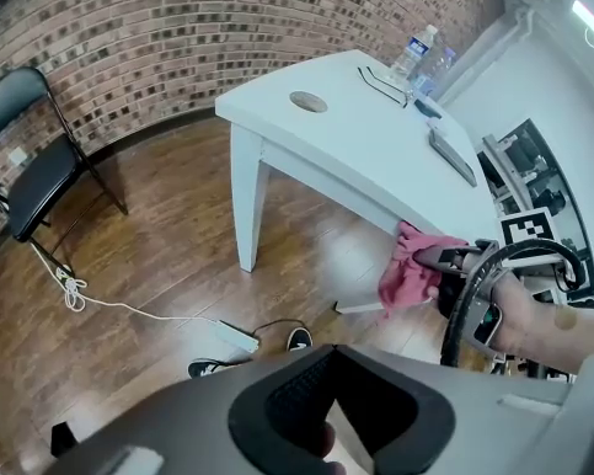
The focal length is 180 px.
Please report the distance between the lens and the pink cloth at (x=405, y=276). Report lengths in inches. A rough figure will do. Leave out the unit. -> 10
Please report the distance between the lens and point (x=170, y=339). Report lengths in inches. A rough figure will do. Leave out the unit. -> 26
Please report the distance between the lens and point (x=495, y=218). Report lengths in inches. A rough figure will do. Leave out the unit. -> 12
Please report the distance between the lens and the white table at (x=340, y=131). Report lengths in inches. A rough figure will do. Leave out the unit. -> 9
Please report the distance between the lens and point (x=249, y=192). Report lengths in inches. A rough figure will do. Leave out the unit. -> 13
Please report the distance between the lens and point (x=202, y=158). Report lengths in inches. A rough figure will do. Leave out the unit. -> 42
